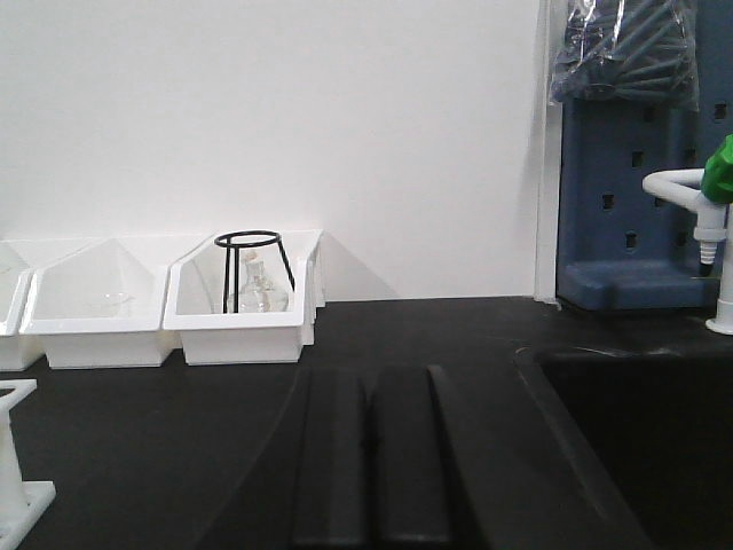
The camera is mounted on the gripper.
I need to know: is the spot at pixel <63, 122> nearer the camera than the sink located at <641, 424> is? (Y/N)

N.

What's the camera's distance to the white tap located at <703, 218>?

0.511 metres.

Where along the depth axis is the spot at pixel <57, 358>, counting from the camera?

0.657 metres.

Quick one: depth of the spot at pixel <38, 520>?

0.413 metres.

Give me the range from the camera to the spot at pixel <638, 353>.

0.645 metres.

How much farther off is the spot at pixel <58, 389> than the spot at pixel <80, 453>?

0.119 metres.

Distance of the spot at pixel <585, 147> from the lens?

0.765 metres.

What is the Euclidean distance between the spot at pixel <38, 520> and the white tap located at <703, 218>?

0.592 metres.

